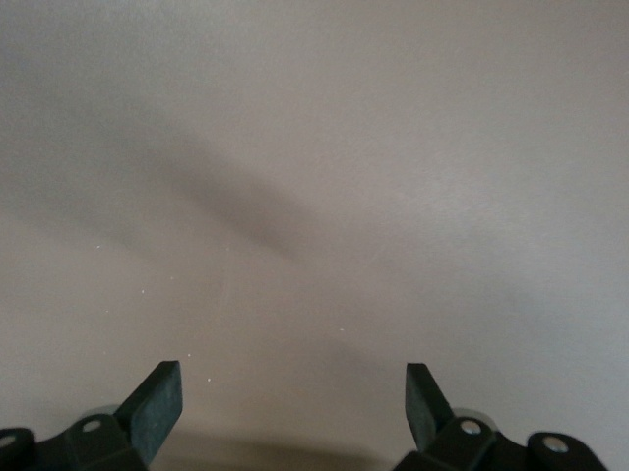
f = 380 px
**Question:** For this image, determine the depth of point (158,276). Measure in m. Tell me briefly.
**Answer:** Relative to the camera, point (158,276) sits at a depth of 0.267 meters.

**Question:** Please give distance of point (158,276) from point (201,113). Measure in m. Tell me briefly.
**Answer:** distance from point (158,276) to point (201,113) is roughly 0.115 meters

**Question:** Work out how far point (445,149) is from the camera's viewpoint. Measure in m. Tell me briefly.
**Answer:** Point (445,149) lies at roughly 0.249 meters from the camera.

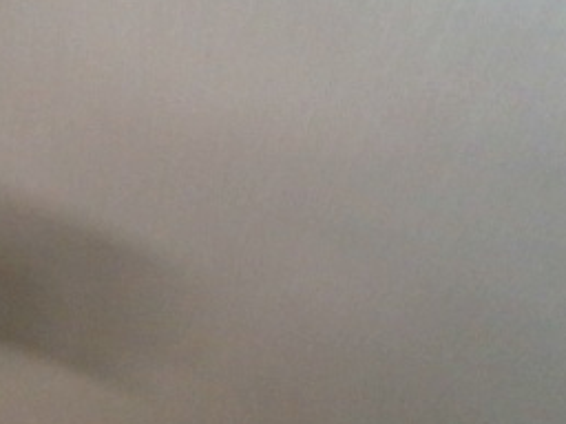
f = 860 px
**Question:** For this image, determine the depth of point (348,210). Measure in m. Tell me briefly.
**Answer:** Relative to the camera, point (348,210) sits at a depth of 0.228 meters.

**Question:** Please give distance of point (290,179) from point (93,334). Measure in m. Tell me briefly.
**Answer:** distance from point (290,179) to point (93,334) is roughly 0.067 meters

**Question:** Work out how far point (472,173) is from the camera's viewpoint. Measure in m. Tell me briefly.
**Answer:** Point (472,173) lies at roughly 0.230 meters from the camera.

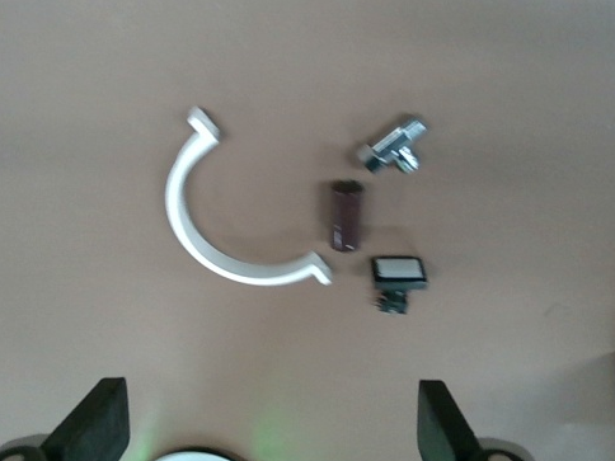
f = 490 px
**Question:** For this image, determine the depth of point (228,50). Measure in m. Tell me briefly.
**Answer:** Relative to the camera, point (228,50) sits at a depth of 0.387 meters.

**Question:** Please give distance of point (609,361) from point (414,387). Measure in m. Tell me briefly.
**Answer:** distance from point (609,361) to point (414,387) is roughly 0.222 meters

**Question:** Work out how far point (609,361) is from the camera's viewpoint. Measure in m. Tell me briefly.
**Answer:** Point (609,361) lies at roughly 0.561 meters from the camera.

